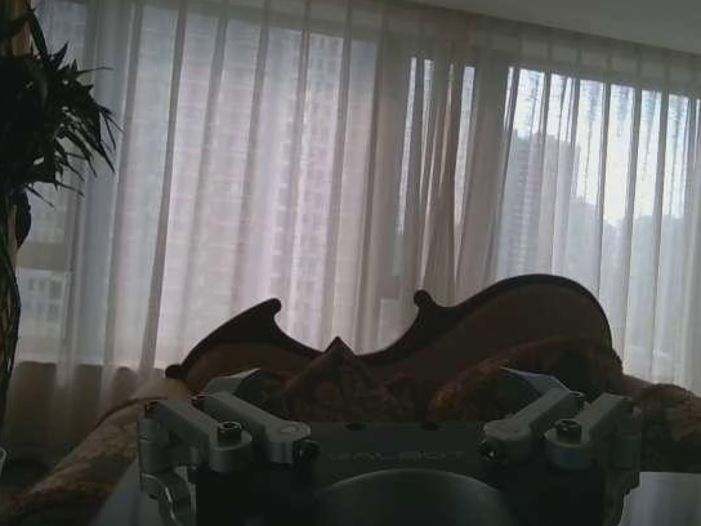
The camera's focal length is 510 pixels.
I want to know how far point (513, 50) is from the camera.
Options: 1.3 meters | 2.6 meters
2.6 meters
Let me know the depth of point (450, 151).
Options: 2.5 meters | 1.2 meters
2.5 meters
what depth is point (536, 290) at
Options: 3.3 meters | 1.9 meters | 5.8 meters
1.9 meters
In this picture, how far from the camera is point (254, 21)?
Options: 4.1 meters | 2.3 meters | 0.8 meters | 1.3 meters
2.3 meters
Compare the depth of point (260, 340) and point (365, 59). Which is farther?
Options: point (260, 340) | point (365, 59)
point (365, 59)
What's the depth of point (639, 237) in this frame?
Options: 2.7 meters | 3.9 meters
2.7 meters
